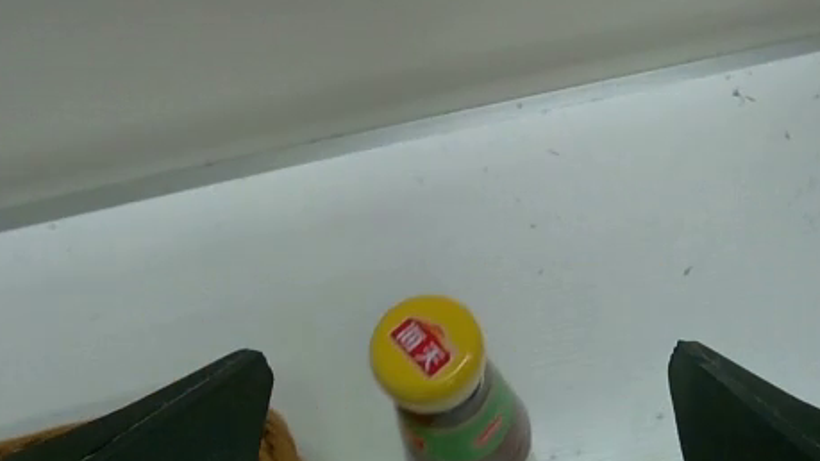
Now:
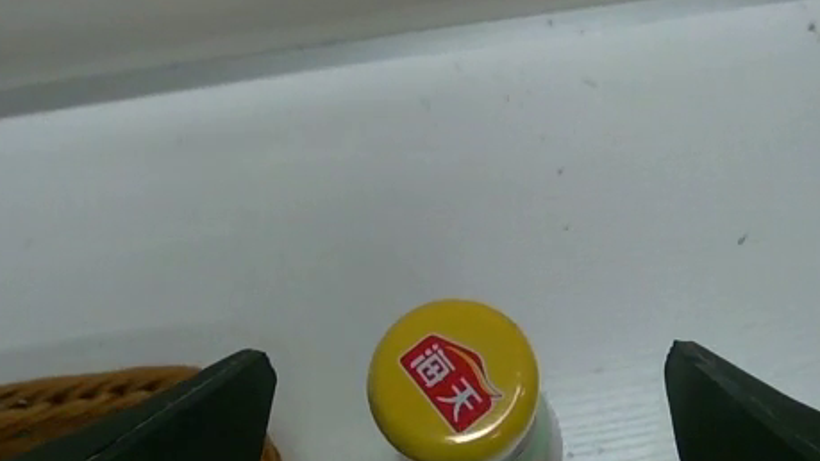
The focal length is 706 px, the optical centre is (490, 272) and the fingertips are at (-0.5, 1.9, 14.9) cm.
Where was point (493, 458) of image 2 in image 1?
[456, 397]
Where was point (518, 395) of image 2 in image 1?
[470, 352]
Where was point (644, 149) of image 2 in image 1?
[602, 203]
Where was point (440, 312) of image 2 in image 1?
[415, 303]
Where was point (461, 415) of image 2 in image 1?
[431, 366]
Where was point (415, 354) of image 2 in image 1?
[399, 330]
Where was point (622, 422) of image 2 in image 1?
[596, 428]
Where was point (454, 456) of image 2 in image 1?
[428, 394]
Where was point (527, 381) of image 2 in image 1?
[475, 349]
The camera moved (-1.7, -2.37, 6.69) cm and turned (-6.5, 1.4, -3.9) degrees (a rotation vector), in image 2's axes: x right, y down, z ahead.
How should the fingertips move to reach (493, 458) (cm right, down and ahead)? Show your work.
Same point in image 1: (456, 397)
Lens distortion: small
Corrected for the turn = (456, 397) rotated by (6.5, -1.4, 3.9) degrees = (434, 313)
Disparity in y = 313 - 458 = -145 px
Pixels from centre = 313 - 272 = 41 px
Depth = (focal length × move down - pixels from centre × move ahead) / disparity = (706 × (-2.37) - 41 × 6.69) / (-145) = (-1673.22 - 274.29) / (-145) = -1947.51 / (-145) = 13.4 cm
Right of the camera = (x - centre x) × depth / focal length = (493 - 490) × 13.4 / 706 = 0.1 cm
Down from the camera = (y - centre y) × depth / focal length = (458 - 272) × 13.4 / 706 = 3.5 cm
Offset = (right, down, depth) - fingertips = (0.1, 3.5, 13.4) - (-0.5, 1.9, 14.9) = (0.6, 1.6, -1.5) cm
If I closed now, would that point be between the fingertips? yes
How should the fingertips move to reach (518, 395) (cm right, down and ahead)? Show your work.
Same point in image 1: (470, 352)
Lens distortion: small
Corrected for the turn = (470, 352) rotated by (6.5, -1.4, 3.9) degrees = (450, 270)
Disparity in y = 270 - 395 = -125 px
Pixels from centre = 270 - 272 = -2 px
Depth = (focal length × move down - pixels from centre × move ahead) / disparity = (706 × (-2.37) - (-2) × 6.69) / (-125) = (-1673.22 - (-13.38)) / (-125) = -1659.84 / (-125) = 13.3 cm
Right of the camera = (x - centre x) × depth / focal length = (518 - 490) × 13.3 / 706 = 0.5 cm
Down from the camera = (y - centre y) × depth / focal length = (395 - 272) × 13.3 / 706 = 2.3 cm
Offset = (right, down, depth) - fingertips = (0.5, 2.3, 13.3) - (-0.5, 1.9, 14.9) = (1.0, 0.4, -1.6) cm
If I closed now, would that point be between the fingertips? yes
